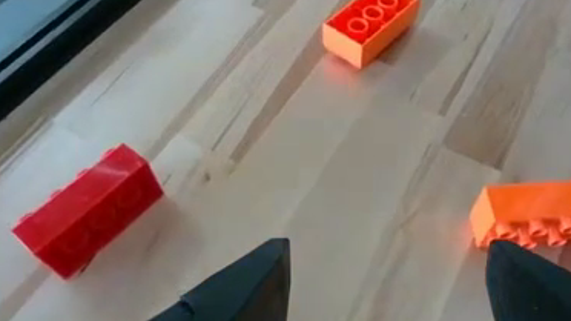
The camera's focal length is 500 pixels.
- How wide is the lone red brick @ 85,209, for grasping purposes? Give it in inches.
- Close to 1.3in.
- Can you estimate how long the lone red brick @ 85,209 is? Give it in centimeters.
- I make the lone red brick @ 85,209 about 6.3cm.
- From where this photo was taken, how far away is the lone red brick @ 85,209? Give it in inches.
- Depth: 9.0in.
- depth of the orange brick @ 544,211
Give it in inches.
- Around 9.4in.
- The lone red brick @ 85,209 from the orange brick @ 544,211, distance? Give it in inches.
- Around 8.5in, point to point.
